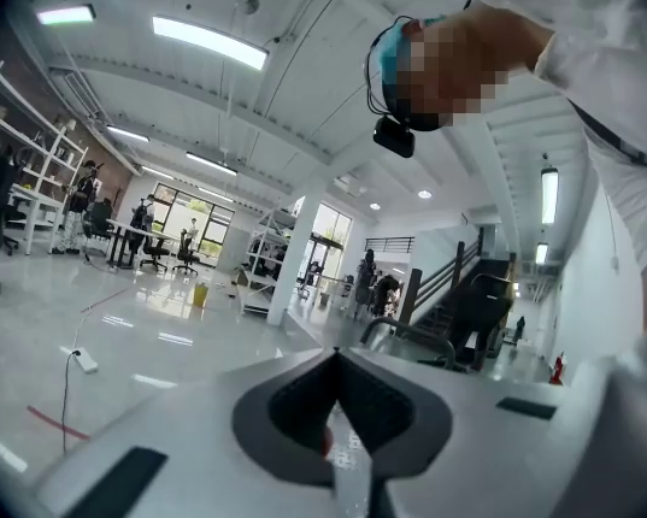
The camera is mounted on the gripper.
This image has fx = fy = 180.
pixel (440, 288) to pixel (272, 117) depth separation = 1.50 metres
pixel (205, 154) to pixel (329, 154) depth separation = 0.47 metres
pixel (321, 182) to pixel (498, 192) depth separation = 1.36 metres
